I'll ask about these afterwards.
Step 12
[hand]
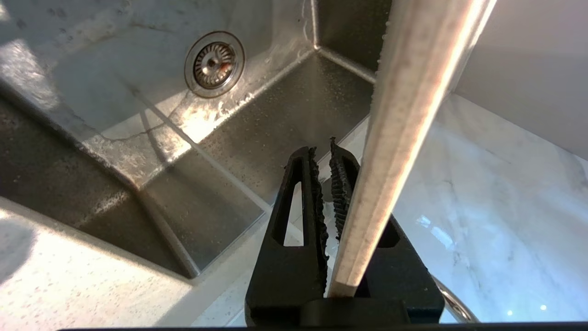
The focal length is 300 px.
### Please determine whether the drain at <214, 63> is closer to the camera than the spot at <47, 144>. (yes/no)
no

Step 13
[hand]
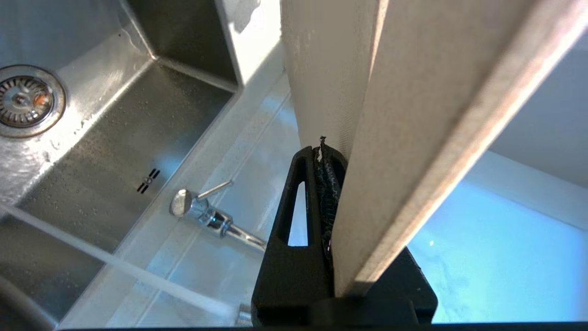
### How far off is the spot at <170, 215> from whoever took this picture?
54 cm

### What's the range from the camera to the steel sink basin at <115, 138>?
56 cm

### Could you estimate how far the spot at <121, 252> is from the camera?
47 cm

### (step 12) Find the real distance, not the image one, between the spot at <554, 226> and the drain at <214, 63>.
67 cm

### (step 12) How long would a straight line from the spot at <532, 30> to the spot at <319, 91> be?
39 cm

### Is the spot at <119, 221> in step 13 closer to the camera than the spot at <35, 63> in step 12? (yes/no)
no

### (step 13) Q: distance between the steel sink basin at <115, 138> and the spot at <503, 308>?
78 cm

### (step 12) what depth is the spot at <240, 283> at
51 cm

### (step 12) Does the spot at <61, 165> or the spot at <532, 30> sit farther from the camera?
the spot at <532, 30>

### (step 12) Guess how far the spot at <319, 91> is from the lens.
60 cm

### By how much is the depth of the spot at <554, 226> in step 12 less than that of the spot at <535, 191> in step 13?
10 cm

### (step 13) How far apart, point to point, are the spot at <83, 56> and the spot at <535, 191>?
92 cm

